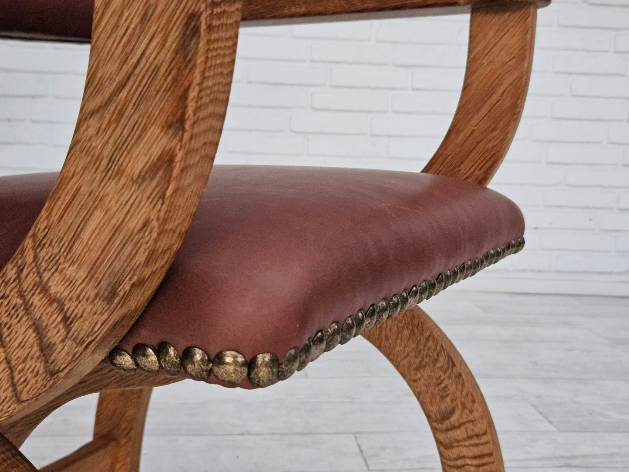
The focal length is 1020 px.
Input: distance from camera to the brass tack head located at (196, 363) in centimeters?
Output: 43.0
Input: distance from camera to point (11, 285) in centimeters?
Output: 45.4
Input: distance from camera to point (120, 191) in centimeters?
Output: 42.5
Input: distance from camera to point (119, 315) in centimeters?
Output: 42.8
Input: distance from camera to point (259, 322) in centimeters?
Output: 42.5
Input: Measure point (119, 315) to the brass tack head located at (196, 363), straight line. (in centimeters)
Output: 3.8
